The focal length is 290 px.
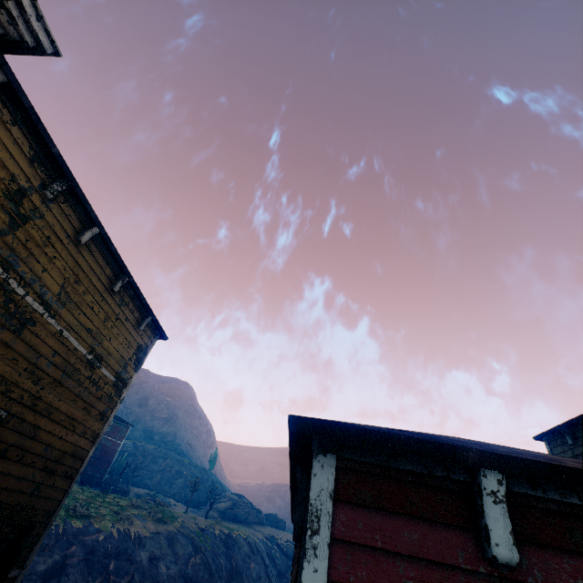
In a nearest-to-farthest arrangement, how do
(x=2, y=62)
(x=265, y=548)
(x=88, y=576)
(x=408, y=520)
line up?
(x=408, y=520) → (x=2, y=62) → (x=88, y=576) → (x=265, y=548)

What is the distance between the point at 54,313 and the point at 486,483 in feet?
25.0

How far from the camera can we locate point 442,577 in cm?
184

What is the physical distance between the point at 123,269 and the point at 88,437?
446 centimetres

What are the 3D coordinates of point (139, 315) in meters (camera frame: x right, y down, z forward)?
(-4.68, 0.74, 8.99)

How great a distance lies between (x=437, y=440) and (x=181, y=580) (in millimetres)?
28440

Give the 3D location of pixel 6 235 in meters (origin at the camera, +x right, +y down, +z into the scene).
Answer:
(-4.92, -0.97, 5.04)

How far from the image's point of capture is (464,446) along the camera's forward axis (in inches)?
83.1

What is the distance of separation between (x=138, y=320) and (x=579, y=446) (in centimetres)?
1454

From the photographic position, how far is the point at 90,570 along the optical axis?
56.7 feet

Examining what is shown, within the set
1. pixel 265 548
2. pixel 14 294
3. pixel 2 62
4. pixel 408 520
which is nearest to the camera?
pixel 408 520

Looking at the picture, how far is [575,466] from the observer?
2111 mm

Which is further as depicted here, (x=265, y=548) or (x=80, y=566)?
(x=265, y=548)

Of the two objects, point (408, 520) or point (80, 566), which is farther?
point (80, 566)

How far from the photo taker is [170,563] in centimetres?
2119

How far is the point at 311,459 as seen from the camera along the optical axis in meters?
2.53

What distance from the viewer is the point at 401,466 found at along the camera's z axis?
87.3 inches

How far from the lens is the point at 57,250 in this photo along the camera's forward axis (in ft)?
19.7

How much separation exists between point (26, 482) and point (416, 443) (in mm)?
8010

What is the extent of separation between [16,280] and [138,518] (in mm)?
27279

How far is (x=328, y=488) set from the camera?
6.97 ft

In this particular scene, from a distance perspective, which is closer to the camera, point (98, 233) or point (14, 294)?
point (14, 294)

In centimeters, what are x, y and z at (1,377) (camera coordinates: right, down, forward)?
(-524, 156, 527)
